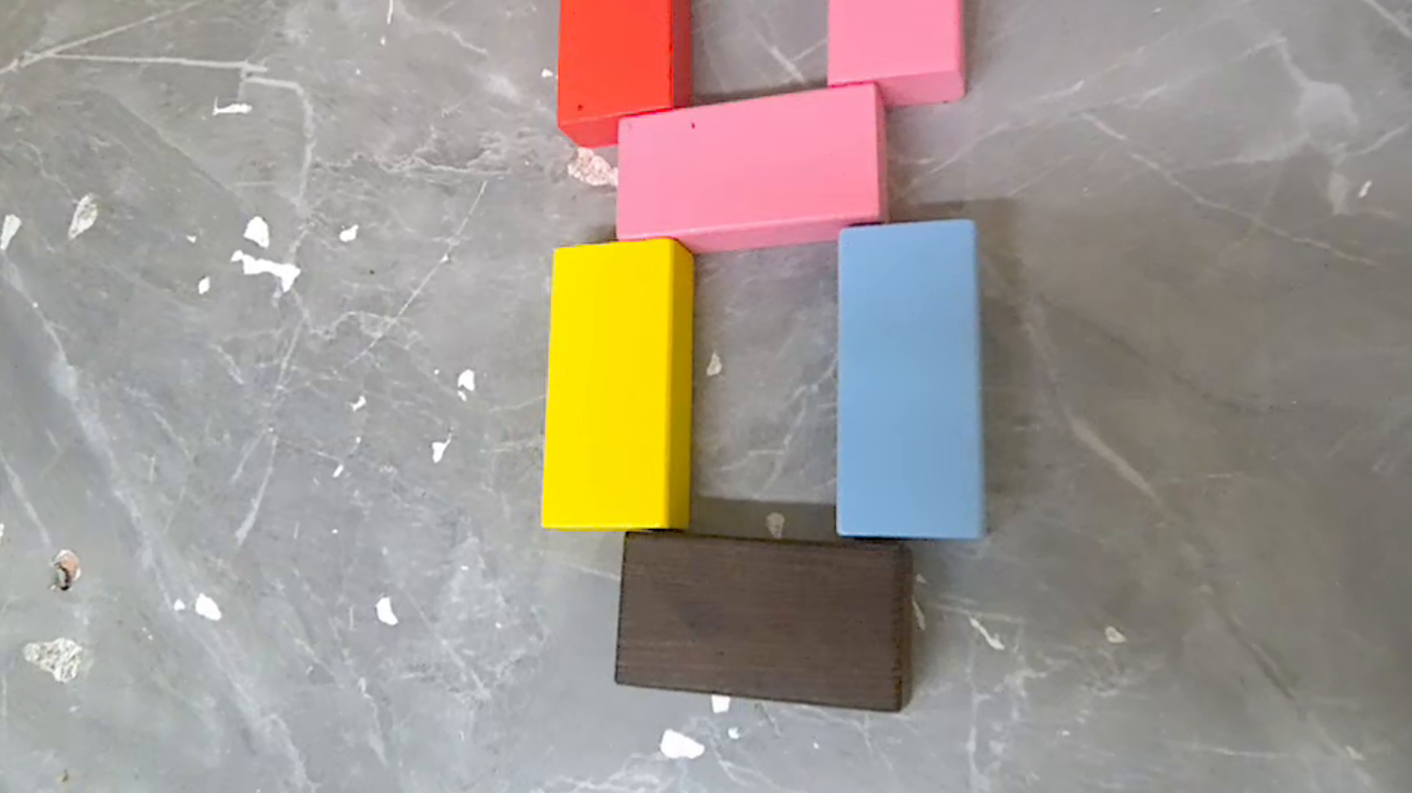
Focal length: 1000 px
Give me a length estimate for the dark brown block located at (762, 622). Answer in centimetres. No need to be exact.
roughly 6 cm
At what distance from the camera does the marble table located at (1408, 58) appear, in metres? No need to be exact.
roughly 0.20 m
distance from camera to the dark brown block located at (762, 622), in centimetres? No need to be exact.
roughly 20 cm
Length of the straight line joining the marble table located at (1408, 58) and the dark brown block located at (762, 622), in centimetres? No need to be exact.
roughly 16 cm
